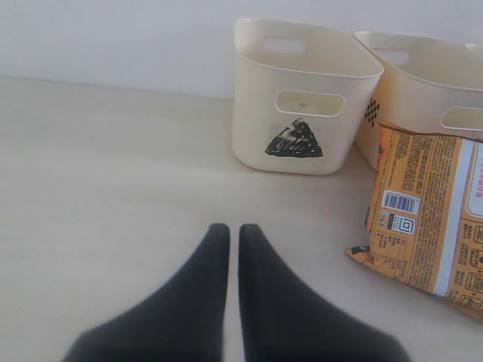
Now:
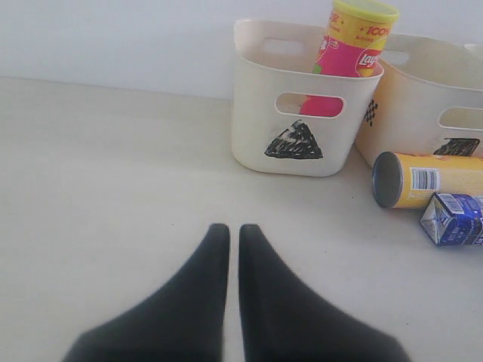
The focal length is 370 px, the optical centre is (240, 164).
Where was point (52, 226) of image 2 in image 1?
[52, 224]
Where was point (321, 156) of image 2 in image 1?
[321, 154]
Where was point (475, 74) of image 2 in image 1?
[476, 74]
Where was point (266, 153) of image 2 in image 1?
[266, 151]
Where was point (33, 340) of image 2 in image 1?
[32, 337]
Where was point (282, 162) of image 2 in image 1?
[283, 160]
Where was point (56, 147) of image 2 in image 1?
[57, 145]
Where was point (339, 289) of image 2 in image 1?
[338, 288]
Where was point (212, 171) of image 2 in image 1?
[212, 170]
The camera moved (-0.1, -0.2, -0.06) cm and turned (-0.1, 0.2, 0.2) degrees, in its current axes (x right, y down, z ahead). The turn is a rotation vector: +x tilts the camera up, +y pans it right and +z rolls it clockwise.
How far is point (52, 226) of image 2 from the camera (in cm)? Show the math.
Same point in image 1: (52, 224)
Lens distortion: small
Without the rotation = (52, 224) rotated by (0.1, -0.2, -0.2) degrees = (51, 224)
Disparity in y = 224 − 226 = -2 px, too small to triangulate
Depth ≈ 35.6 cm
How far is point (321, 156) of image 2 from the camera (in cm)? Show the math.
Same point in image 1: (321, 154)
Lens distortion: small
Without the rotation = (321, 154) rotated by (0.1, -0.2, -0.2) degrees = (320, 153)
Disparity in y = 153 − 156 = -3 px, too small to triangulate
Depth ≈ 45.9 cm
